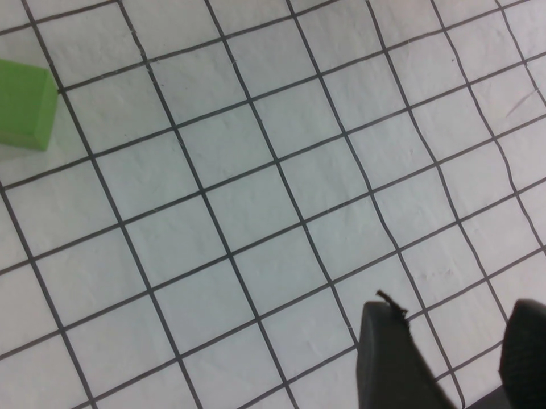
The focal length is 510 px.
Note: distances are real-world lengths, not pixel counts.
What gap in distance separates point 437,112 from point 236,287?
18.0cm

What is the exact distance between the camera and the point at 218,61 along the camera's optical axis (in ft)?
1.02

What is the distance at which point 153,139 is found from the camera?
292 millimetres

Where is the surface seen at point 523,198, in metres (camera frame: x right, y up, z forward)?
(0.169, 0.004, 0.356)

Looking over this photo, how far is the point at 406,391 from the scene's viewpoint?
79 mm

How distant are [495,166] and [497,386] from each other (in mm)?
143

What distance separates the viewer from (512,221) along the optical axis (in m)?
0.35

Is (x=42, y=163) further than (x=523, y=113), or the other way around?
(x=523, y=113)

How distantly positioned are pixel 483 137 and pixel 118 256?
0.825 feet

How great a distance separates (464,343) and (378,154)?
130 mm

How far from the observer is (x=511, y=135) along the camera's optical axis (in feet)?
1.19

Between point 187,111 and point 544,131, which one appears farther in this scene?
point 544,131

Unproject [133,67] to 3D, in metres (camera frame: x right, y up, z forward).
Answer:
(-0.080, 0.079, 0.294)

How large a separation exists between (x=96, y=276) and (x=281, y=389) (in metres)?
0.12

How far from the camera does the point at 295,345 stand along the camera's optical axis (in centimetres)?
29.5

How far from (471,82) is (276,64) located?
0.14 m

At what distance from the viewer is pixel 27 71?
24.2 centimetres

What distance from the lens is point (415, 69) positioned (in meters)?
0.35

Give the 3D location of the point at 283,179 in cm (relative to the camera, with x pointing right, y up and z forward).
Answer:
(0.6, 1.5, 31.0)

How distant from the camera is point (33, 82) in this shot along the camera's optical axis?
0.24 metres

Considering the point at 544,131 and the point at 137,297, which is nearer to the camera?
the point at 137,297
